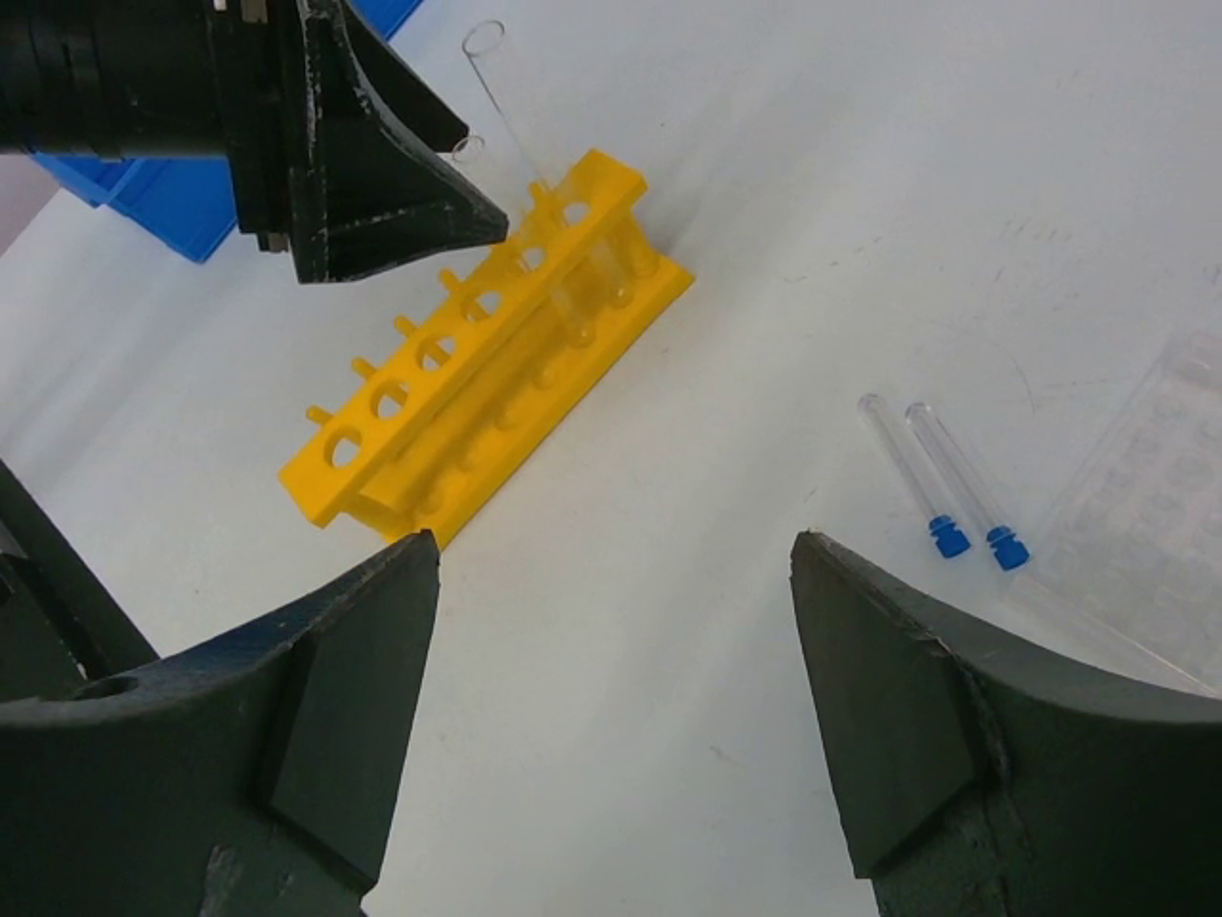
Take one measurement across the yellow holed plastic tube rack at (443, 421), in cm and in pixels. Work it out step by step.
True span ≈ 9.1 cm
Edge pixels: (436, 312), (556, 424)
Apparent span = sqrt((556 - 436)^2 + (424 - 312)^2) = 164 px
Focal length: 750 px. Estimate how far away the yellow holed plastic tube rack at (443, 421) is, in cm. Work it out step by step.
Distance from the camera = focal length * true span / apparent span = 750 * 9.1 / 164 = 41.6 cm
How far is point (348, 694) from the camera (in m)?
0.10
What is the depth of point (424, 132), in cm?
33.4
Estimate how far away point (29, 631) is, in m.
0.51
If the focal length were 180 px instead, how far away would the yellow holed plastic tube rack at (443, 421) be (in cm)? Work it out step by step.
Distance from the camera = focal length * true span / apparent span = 180 * 9.1 / 164 = 10.0 cm
